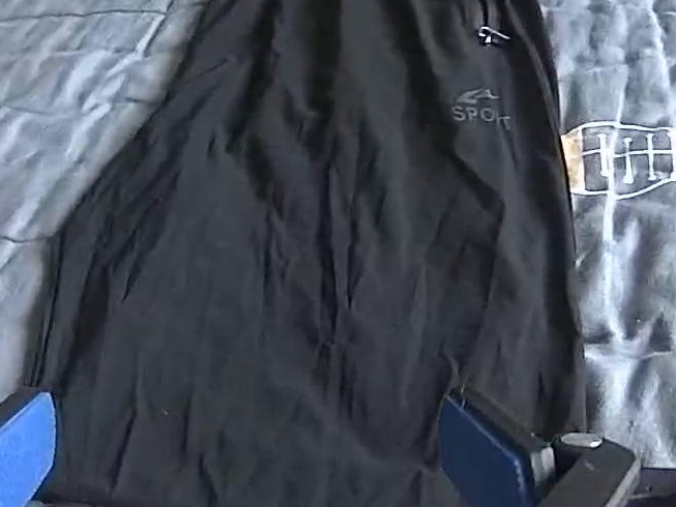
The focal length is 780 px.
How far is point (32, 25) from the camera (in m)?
0.556
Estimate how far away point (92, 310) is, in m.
0.354
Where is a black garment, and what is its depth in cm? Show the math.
Location: (332, 235)
Opposite edges: (65, 227), (568, 194)
Apparent size = √((568 − 65)² + (227 − 194)²) = 504 px
Real size ≈ 25.4 cm
Depth = focal length × real size ÷ apparent size = 780 × 25.4 ÷ 504 = 39.3 cm
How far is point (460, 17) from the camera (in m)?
0.442
